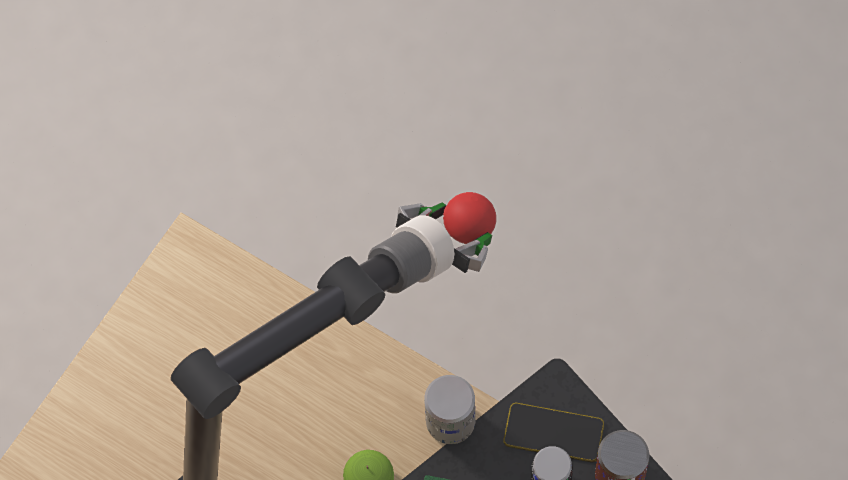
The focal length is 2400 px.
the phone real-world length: 14 cm
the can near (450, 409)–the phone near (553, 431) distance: 18 cm
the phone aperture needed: 5 cm
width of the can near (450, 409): 7 cm
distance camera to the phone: 358 cm
